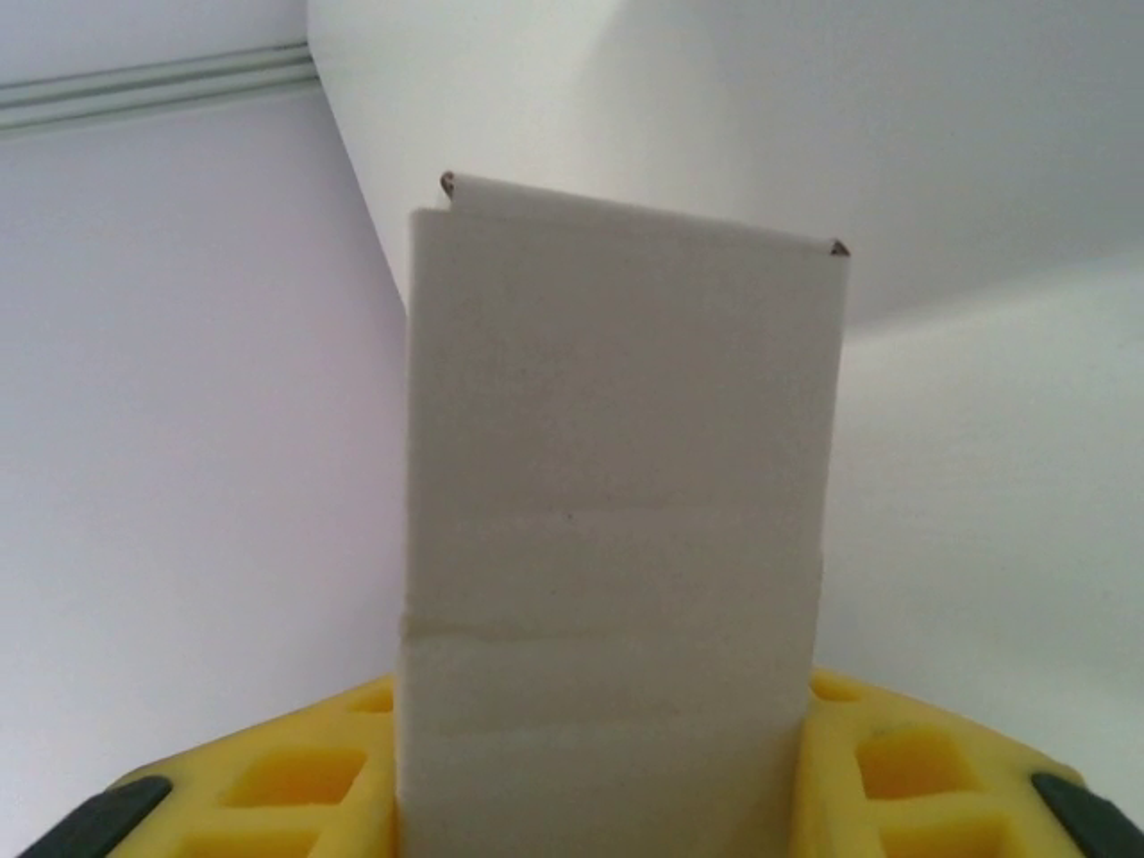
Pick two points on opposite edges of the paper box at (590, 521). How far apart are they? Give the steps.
True span ≈ 4.0 cm
Endpoints: (408, 514), (820, 532)
Span in the image = √((820 − 408)² + (532 − 514)²) = 412 px
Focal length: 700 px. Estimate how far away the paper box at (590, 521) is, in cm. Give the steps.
Depth = focal length × true span / span in the image = 700 × 4.0 / 412 = 6.8 cm
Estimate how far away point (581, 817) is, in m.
0.07
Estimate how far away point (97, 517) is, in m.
0.69
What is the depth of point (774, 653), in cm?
7.0
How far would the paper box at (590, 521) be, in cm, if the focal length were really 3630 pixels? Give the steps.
Depth = focal length × true span / span in the image = 3630 × 4.0 / 412 = 35.2 cm
